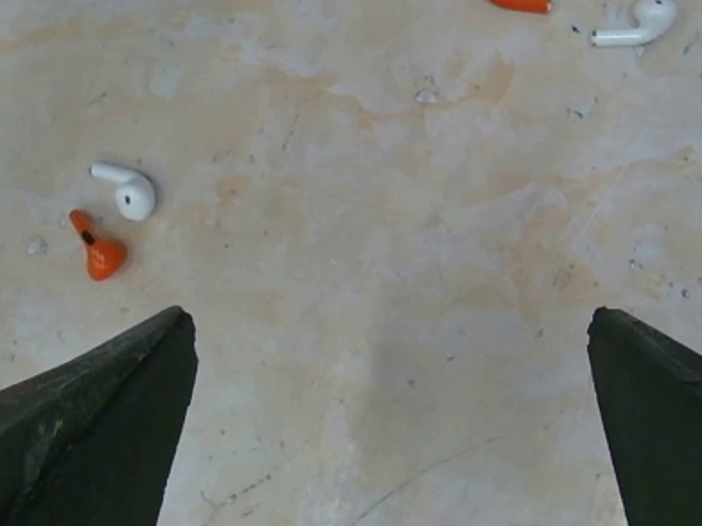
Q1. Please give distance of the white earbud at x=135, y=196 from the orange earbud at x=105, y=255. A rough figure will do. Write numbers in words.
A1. Twenty-six millimetres

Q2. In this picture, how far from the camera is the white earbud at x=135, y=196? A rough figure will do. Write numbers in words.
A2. Two hundred seventy-four millimetres

